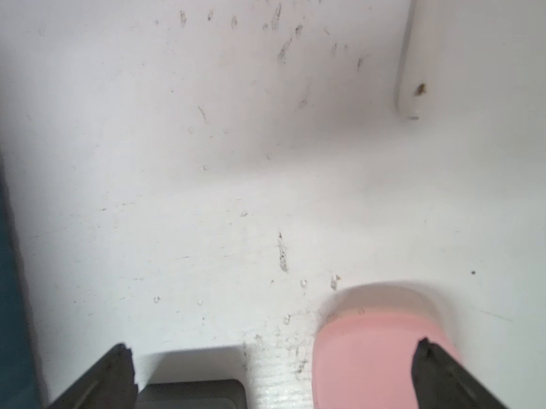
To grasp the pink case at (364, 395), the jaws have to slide right.
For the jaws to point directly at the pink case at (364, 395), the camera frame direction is down.
